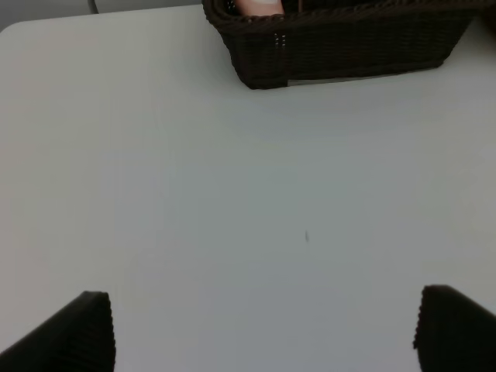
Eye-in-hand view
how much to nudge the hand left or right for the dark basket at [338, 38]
8.0 centimeters right, approximately.
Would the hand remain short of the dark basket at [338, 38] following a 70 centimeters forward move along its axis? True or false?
False.
